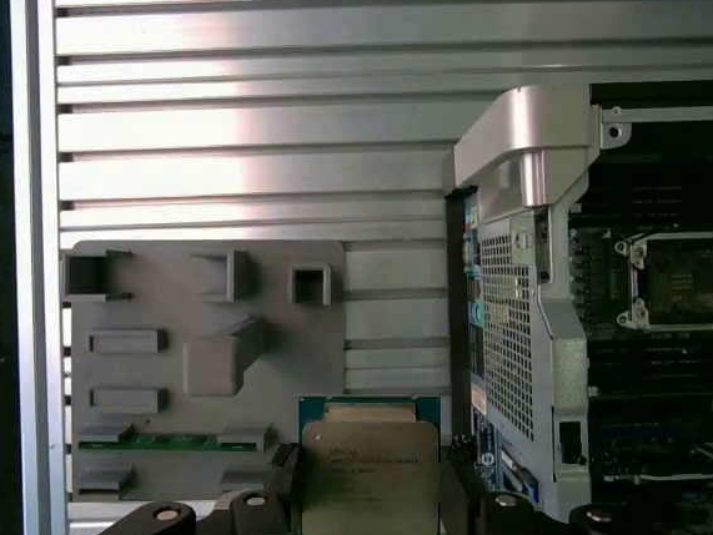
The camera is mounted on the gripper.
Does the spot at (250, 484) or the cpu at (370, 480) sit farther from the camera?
the spot at (250, 484)
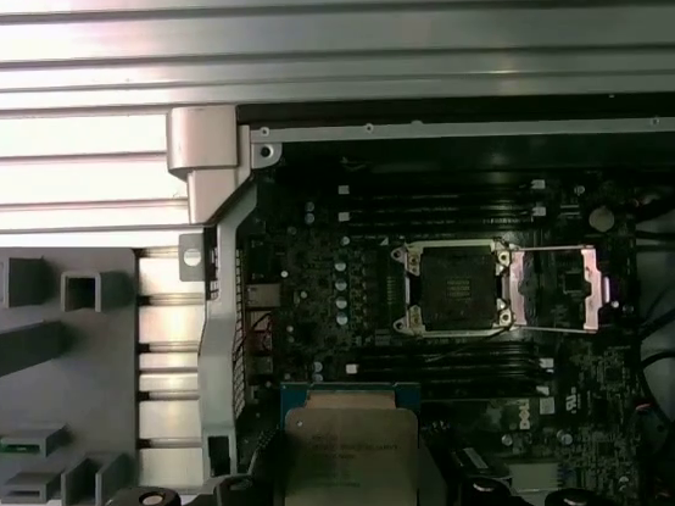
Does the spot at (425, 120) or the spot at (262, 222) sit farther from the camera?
the spot at (262, 222)
